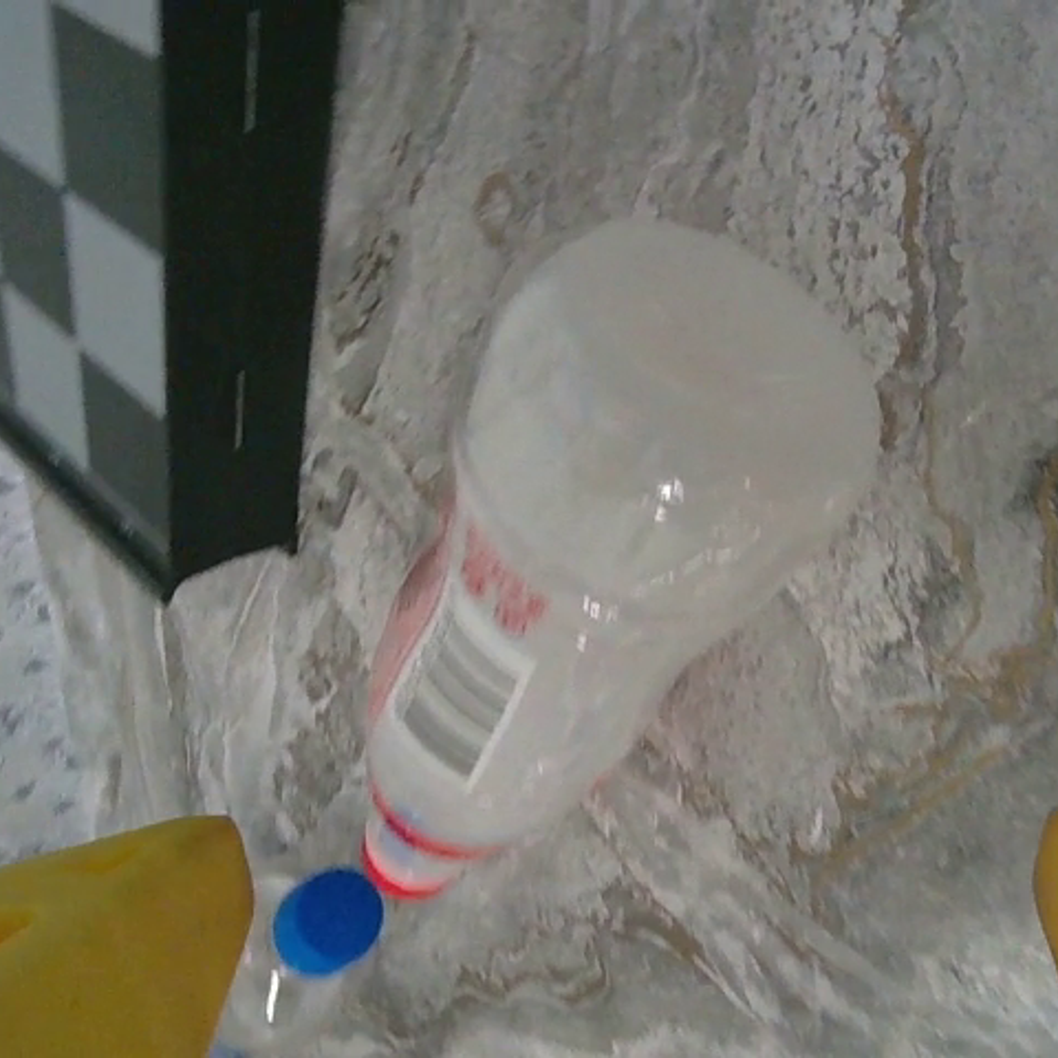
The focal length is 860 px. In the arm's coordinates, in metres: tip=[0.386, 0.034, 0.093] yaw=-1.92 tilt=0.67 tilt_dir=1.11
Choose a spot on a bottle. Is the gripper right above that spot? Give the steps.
Bottle: pixel (664, 441)
Spot straight below the gripper: (916, 600)
Offset right in the image ~ -0.008 m
Offset up in the image ~ 0.041 m
Image right, in the arm's axes = (cos(yaw), sin(yaw)) = (cos(-1.92), sin(-1.92)) = (-0.342, -0.940)
Image up, in the arm's axes = (-sin(yaw), cos(yaw)) = (0.940, -0.342)
Move = offset right * image right + offset up * image up = -0.008 * (-0.342, -0.940) + 0.041 * (0.940, -0.342) = (0.041, -0.007) m
Goal = tip + move = (0.386, 0.034) + (0.041, -0.007) = (0.427, 0.027) m
Distance to move = sqrt(0.041**2 + (-0.007)**2) = 0.042 m
Lined up (within 0.02 m)? 0.042 >= 0.02, so no
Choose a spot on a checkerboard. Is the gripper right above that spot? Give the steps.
Checkerboard: pixel (42, 87)
Spot straight below the gripper: (916, 600)
Offset right in the image ~ -0.187 m
Offset up in the image ~ 0.092 m
Image right, in the arm's axes = (cos(yaw), sin(yaw)) = (cos(-1.92), sin(-1.92)) = (-0.342, -0.940)
Image up, in the arm's axes = (-sin(yaw), cos(yaw)) = (0.940, -0.342)
Move = offset right * image right + offset up * image up = -0.187 * (-0.342, -0.940) + 0.092 * (0.940, -0.342) = (0.150, 0.144) m
Goal = tip + move = (0.386, 0.034) + (0.150, 0.144) = (0.536, 0.178) m
Distance to move = sqrt(0.150**2 + 0.144**2) = 0.208 m
Lined up (within 0.02 m)? 0.208 >= 0.02, so no
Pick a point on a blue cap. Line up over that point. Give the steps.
Blue cap: pixel (327, 931)
Spot straight below the gripper: (916, 600)
Offset right in the image ~ -0.155 m
Offset up in the image ~ -0.142 m
Image right, in the arm's axes = (cos(yaw), sin(yaw)) = (cos(-1.92), sin(-1.92)) = (-0.342, -0.940)
Image up, in the arm's axes = (-sin(yaw), cos(yaw)) = (0.940, -0.342)
Move = offset right * image right + offset up * image up = -0.155 * (-0.342, -0.940) + (-0.142) * (0.940, -0.342) = (-0.080, 0.194) m
Goal = tip + move = (0.386, 0.034) + (-0.080, 0.194) = (0.306, 0.228) m
Distance to move = sqrt((-0.080)**2 + 0.194**2) = 0.210 m
Lined up before the move (within 0.02 m)? 0.210 >= 0.02, so no
